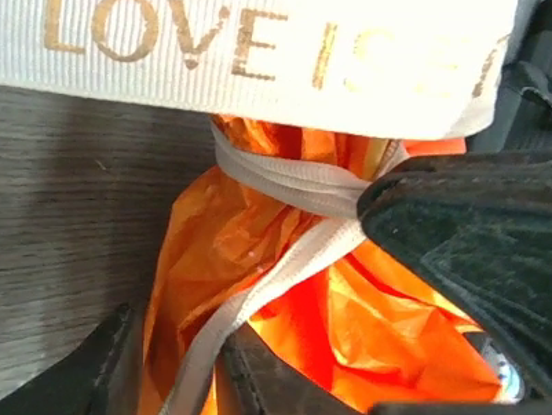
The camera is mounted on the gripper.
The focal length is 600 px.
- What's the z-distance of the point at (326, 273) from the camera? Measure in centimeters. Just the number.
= 14
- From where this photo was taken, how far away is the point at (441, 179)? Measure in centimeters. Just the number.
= 10
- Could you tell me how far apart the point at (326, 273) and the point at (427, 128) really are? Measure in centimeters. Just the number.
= 6
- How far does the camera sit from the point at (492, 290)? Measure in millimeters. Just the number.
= 106
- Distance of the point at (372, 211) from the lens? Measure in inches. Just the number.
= 4
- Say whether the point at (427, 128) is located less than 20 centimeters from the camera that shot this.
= yes
